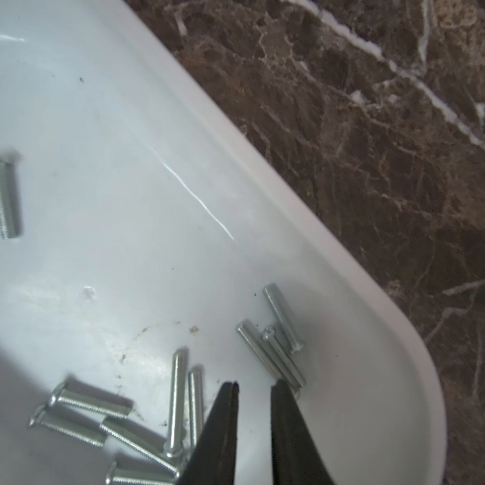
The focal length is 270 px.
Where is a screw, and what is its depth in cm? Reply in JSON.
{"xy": [93, 437], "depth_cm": 12.3}
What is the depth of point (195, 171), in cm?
13.0
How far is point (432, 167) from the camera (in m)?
0.147
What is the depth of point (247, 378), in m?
0.133
